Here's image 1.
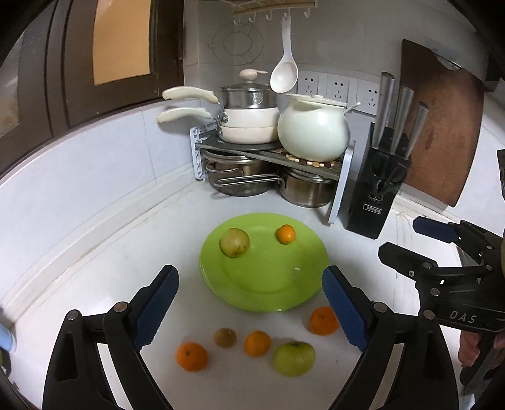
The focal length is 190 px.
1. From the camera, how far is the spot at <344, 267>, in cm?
31.9
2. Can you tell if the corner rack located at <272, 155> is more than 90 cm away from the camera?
nope
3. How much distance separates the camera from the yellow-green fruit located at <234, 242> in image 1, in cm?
31.3
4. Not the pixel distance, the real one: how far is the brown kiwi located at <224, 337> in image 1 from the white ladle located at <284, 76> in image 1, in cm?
51.1
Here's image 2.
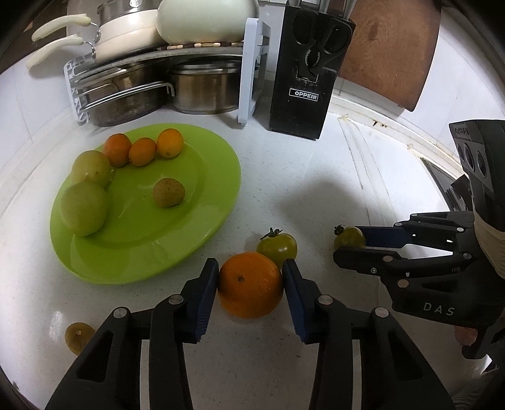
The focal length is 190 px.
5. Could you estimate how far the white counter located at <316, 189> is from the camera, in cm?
20.6
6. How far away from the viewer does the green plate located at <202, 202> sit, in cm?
16.4
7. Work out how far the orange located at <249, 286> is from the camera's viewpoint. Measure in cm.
10.1
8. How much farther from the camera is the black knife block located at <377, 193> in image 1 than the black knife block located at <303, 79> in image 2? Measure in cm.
11.1
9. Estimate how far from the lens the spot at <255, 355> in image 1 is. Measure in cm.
19.2
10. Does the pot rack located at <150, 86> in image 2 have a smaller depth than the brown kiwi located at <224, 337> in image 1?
nope
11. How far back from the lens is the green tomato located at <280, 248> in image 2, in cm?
13.0
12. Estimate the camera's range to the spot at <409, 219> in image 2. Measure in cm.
19.7
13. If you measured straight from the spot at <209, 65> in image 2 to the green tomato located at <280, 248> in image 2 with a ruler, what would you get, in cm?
28.0
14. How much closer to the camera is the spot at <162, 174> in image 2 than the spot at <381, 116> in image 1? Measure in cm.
3.3
